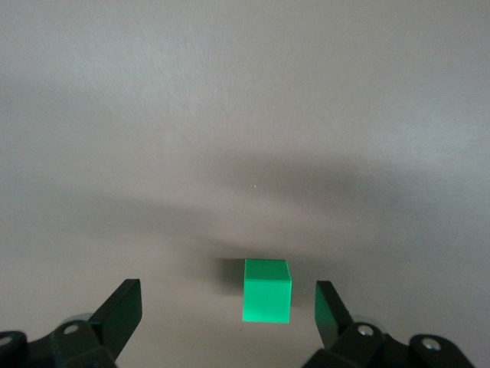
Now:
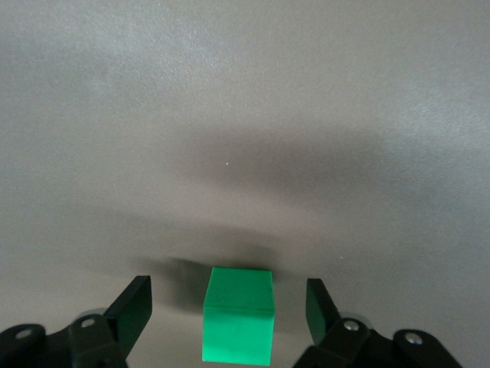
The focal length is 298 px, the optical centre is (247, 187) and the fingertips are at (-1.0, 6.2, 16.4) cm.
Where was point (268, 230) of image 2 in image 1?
[283, 229]
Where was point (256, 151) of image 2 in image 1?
[269, 169]
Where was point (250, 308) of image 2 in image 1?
[274, 281]
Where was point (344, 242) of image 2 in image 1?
[337, 238]
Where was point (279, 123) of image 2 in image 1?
[284, 148]
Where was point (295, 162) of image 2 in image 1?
[297, 177]
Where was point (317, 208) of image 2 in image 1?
[316, 214]
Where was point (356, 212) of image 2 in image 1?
[344, 216]
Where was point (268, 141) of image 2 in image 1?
[277, 161]
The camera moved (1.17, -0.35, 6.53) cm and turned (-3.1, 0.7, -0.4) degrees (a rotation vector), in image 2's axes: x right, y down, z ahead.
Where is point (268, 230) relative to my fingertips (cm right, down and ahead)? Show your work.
Match in image 1: (283, 229)
Lens distortion: small
Corrected for the turn = (283, 229) rotated by (3.1, -0.7, 0.4) degrees = (279, 213)
Shift in y = 213 − 230 = -17 px
Pixels from centre = 213 − 187 = 26 px
Depth = (focal length × move down − pixels from centre × move ahead) / shift = (298 × (-0.35) − 26 × 6.53) / (-17) = (-104.3 − 169.78) / (-17) = -274.08 / (-17) = 16.1 cm
Right of the camera = (x − centre x) × depth / focal length = (268 − 247) × 16.1 / 298 = 1.1 cm
Down from the camera = (y − centre y) × depth / focal length = (230 − 187) × 16.1 / 298 = 2.3 cm
From the fingertips = (right, down, depth) − fingertips = (1.1, 2.3, 16.1) − (-1.0, 6.2, 16.4) = (2.1, -3.9, -0.3) cm
Would the fingertips close on that exact spot? no
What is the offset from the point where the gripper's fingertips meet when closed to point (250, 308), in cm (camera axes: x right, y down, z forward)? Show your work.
Match in image 1: (274, 281)
Lens distortion: small
Corrected for the turn = (274, 281) rotated by (3.1, -0.7, 0.4) degrees = (269, 264)
Shift in y = 264 − 308 = -44 px
Pixels from centre = 264 − 187 = 77 px
Depth = (focal length × move down − pixels from centre × move ahead) / shift = (298 × (-0.35) − 77 × 6.53) / (-44) = (-104.3 − 502.81) / (-44) = -607.11 / (-44) = 13.8 cm
Right of the camera = (x − centre x) × depth / focal length = (250 − 247) × 13.8 / 298 = 0.1 cm
Down from the camera = (y − centre y) × depth / focal length = (308 − 187) × 13.8 / 298 = 5.6 cm
From the fingertips = (right, down, depth) − fingertips = (0.1, 5.6, 13.8) − (-1.0, 6.2, 16.4) = (1.1, -0.6, -2.6) cm
Would the fingertips close on that exact spot? maybe
